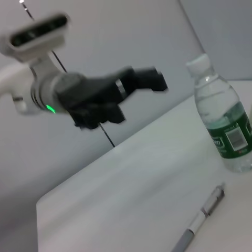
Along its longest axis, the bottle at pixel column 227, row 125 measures 0.174 m.
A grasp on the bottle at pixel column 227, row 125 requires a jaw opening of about 0.059 m.
